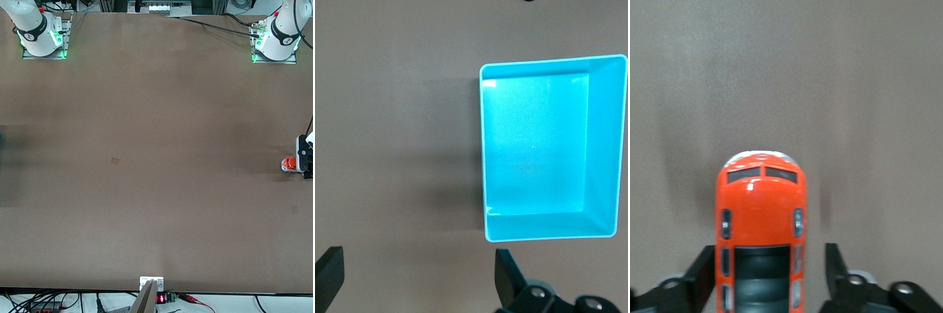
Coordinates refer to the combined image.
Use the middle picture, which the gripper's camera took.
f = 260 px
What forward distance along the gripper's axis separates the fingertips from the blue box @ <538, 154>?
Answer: The blue box @ <538, 154>: 15.3 in.
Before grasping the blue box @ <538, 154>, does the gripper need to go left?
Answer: no
